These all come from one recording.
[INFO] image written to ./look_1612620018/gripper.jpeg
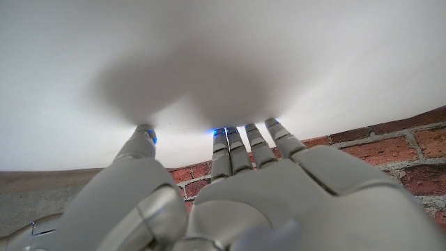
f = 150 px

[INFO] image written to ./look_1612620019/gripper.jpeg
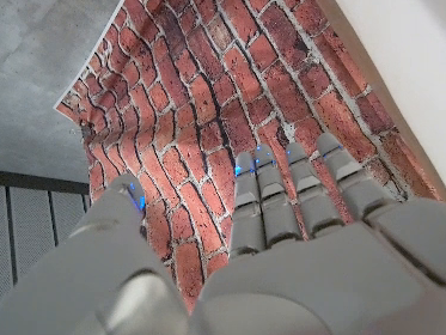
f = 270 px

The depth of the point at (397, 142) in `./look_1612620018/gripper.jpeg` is 14 inches.
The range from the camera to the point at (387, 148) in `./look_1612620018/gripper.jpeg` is 15 inches.
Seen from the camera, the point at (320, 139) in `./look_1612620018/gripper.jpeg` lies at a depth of 18 inches.
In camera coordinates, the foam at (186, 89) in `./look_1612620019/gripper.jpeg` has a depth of 33 inches.
